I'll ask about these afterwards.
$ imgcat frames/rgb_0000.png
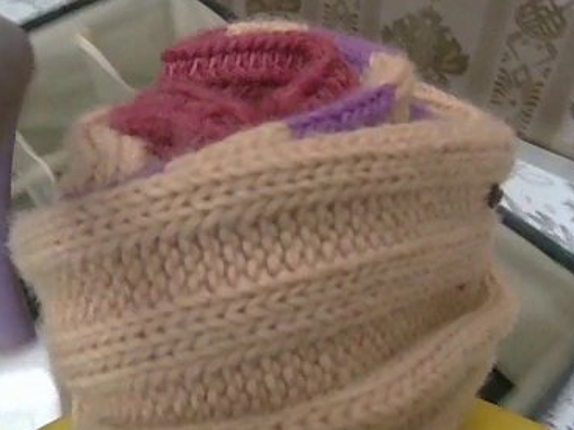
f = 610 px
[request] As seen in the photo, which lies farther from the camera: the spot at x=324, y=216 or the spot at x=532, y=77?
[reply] The spot at x=532, y=77.
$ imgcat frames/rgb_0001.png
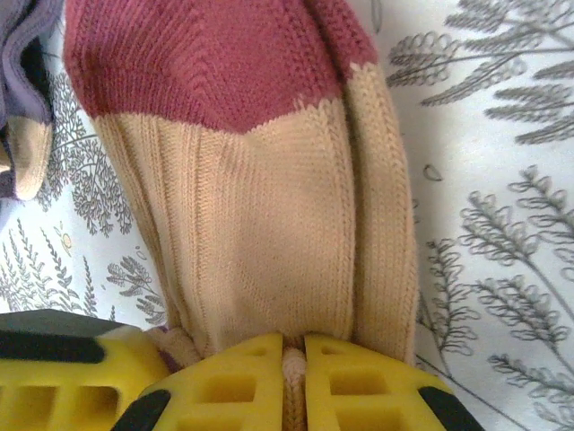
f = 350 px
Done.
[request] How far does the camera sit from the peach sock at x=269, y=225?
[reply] 0.090 metres.
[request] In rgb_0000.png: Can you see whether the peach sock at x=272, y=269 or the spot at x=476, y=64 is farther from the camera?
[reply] The spot at x=476, y=64.
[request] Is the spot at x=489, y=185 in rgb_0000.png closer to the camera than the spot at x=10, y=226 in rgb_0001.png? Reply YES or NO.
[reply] YES.
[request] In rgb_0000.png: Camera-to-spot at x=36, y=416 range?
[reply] 0.109 metres.
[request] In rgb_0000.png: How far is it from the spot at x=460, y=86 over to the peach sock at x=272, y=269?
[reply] 0.424 metres.
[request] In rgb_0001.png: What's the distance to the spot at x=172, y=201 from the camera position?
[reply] 0.109 metres.
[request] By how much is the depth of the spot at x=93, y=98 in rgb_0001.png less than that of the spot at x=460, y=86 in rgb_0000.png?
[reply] 0.332 metres.
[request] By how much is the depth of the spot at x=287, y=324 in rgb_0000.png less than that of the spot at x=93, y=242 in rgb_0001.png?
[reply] 0.112 metres.
